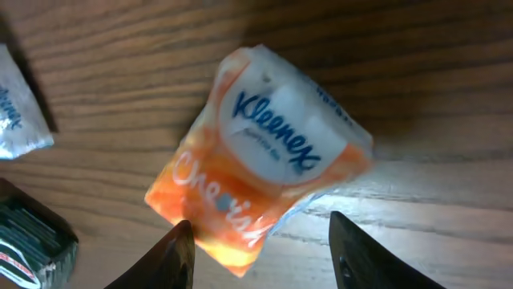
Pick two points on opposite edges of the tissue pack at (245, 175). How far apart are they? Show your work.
Physical size ≈ 6.7 cm
Edge pixels: (196, 237), (318, 86)
Size in pixels = √((318 - 196)² + (237 - 86)²) = 194 px
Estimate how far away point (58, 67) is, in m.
0.125
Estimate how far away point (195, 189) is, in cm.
8.9
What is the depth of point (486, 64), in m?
0.075
